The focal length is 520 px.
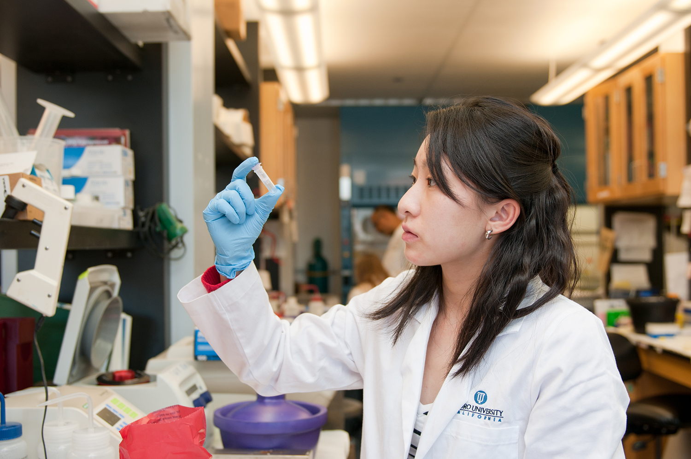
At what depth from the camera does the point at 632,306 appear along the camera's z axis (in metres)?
2.94

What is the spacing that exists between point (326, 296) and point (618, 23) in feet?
10.9

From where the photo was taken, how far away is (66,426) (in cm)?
96

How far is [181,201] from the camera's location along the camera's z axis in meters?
1.74

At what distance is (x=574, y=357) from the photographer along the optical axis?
35.5 inches

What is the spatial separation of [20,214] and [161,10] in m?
0.65

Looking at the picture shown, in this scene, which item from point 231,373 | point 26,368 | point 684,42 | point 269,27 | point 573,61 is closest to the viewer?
point 26,368

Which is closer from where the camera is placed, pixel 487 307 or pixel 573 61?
pixel 487 307

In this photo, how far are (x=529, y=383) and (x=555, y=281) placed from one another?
0.23 meters

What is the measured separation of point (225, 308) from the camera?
0.98m

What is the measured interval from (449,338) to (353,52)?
3.55m

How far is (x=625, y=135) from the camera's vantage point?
11.7ft

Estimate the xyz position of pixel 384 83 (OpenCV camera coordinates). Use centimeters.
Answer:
(39, -143, 507)

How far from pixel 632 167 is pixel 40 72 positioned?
11.2 ft

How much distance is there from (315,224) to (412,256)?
17.8 feet

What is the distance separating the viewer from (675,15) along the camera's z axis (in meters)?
2.42

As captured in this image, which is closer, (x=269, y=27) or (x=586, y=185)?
(x=269, y=27)

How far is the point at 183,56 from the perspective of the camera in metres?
1.73

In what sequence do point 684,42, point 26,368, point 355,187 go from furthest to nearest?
point 355,187
point 684,42
point 26,368

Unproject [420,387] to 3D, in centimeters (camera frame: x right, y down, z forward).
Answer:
(15, 32, 104)

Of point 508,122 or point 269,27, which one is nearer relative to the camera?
point 508,122

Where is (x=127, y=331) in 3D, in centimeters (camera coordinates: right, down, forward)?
(-68, 32, 162)

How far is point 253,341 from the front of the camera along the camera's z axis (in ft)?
3.41
